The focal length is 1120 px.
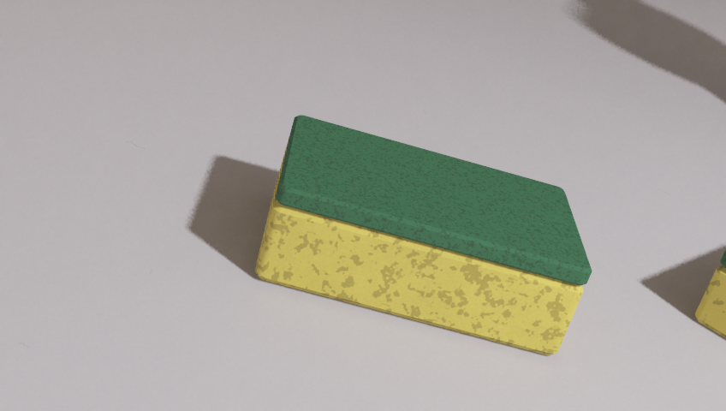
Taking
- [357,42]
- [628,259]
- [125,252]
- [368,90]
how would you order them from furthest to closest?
[357,42], [368,90], [628,259], [125,252]

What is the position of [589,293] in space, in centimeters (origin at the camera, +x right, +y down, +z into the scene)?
(7.9, 3.1, 39.4)

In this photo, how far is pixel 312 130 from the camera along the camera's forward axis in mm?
368

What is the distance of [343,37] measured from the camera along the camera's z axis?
58.9 cm

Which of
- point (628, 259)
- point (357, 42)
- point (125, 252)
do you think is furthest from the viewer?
point (357, 42)

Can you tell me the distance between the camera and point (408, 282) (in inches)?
13.15

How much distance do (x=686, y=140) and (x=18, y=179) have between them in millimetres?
375

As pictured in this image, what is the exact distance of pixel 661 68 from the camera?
733 millimetres

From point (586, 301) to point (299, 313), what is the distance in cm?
11.4

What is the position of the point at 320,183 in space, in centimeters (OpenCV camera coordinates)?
(-1.3, -0.6, 33.2)

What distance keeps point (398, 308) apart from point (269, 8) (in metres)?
0.30

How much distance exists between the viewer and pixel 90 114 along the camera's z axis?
41.0 centimetres

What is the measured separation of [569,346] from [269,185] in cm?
12.0

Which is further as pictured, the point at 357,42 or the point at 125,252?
the point at 357,42

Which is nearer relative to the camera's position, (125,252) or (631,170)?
(125,252)

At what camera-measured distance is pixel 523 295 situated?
0.34m

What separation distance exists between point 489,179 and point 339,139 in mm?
52

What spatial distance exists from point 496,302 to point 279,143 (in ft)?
0.44

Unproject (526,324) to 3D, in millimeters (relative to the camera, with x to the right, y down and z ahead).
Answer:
(49, 36, 339)

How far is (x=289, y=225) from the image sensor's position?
1.074ft

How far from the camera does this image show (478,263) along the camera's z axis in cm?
33.2

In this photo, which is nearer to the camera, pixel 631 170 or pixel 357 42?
pixel 631 170

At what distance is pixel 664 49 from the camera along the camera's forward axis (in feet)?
2.58
